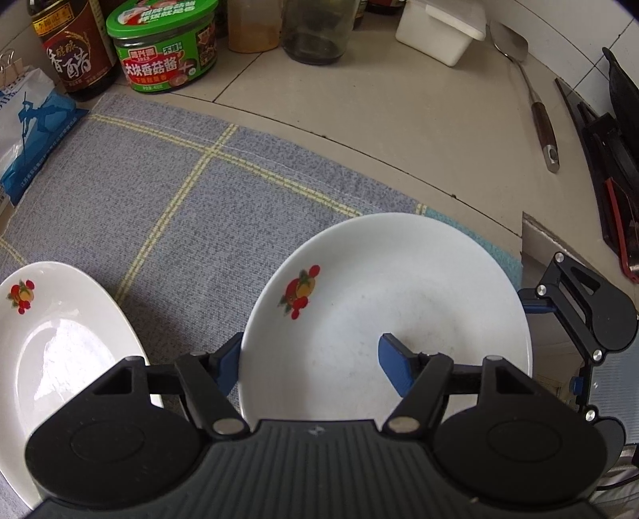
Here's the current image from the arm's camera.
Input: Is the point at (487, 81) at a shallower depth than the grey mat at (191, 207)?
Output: no
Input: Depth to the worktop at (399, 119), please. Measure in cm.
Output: Close to 23.8 cm.
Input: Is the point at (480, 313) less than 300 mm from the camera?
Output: yes
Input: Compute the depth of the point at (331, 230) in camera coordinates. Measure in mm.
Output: That's 149 mm.
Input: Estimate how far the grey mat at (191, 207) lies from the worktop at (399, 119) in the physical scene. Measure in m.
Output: Somewhere around 0.192 m.
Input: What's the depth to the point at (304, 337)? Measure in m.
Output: Depth: 0.155 m.
